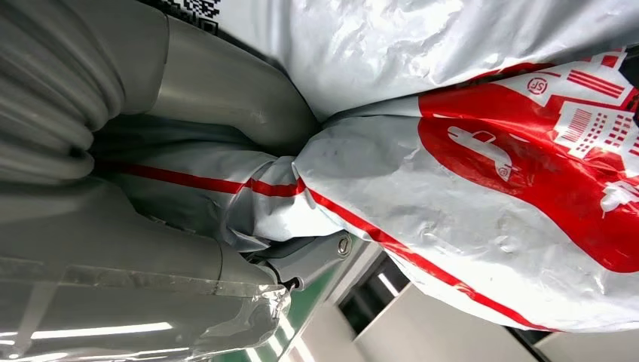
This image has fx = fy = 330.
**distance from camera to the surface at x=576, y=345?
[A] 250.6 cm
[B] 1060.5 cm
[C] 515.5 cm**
A

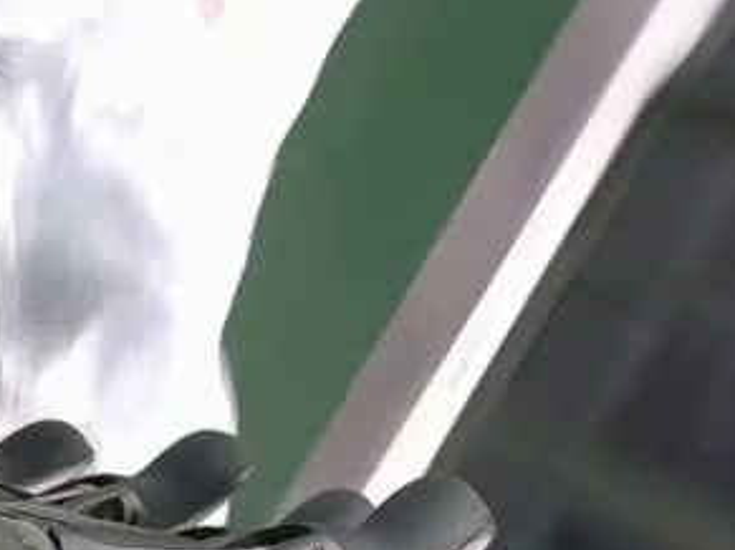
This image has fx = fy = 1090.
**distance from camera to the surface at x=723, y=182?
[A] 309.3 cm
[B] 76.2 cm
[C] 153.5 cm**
A

